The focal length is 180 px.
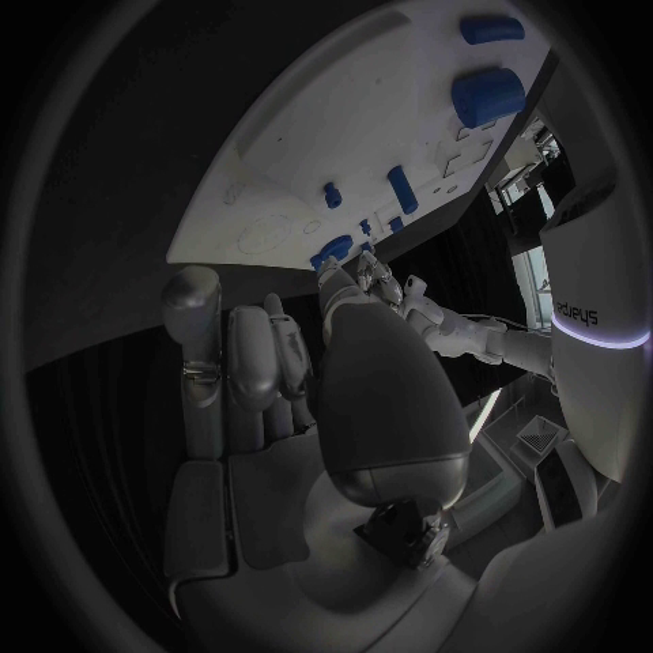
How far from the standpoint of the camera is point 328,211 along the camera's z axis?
169mm

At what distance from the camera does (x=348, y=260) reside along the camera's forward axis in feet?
1.448

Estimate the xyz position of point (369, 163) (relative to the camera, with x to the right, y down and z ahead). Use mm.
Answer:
(39, -106, 125)

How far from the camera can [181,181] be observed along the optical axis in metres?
0.084

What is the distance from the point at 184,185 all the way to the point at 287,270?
233 millimetres

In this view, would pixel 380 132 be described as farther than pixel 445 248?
No

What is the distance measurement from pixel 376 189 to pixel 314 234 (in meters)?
0.098

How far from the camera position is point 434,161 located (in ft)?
0.527

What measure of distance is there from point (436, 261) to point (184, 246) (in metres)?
1.687

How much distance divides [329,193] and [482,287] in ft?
5.488

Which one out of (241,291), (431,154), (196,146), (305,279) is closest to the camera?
(196,146)

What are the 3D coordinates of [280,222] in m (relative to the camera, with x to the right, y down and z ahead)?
(-0.041, -0.085, 0.175)

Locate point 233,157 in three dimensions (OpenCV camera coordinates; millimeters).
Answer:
(-53, -82, 86)

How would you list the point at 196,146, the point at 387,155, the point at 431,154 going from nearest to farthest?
the point at 196,146, the point at 387,155, the point at 431,154

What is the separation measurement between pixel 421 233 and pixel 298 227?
0.484 meters

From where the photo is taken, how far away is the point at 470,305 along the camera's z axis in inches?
49.44

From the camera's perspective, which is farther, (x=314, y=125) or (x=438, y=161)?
(x=438, y=161)

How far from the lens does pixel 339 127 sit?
0.276ft

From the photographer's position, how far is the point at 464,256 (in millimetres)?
1201

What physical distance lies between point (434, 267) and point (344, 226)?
4.807ft

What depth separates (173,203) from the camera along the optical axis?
0.306 feet

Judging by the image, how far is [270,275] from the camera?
0.301m
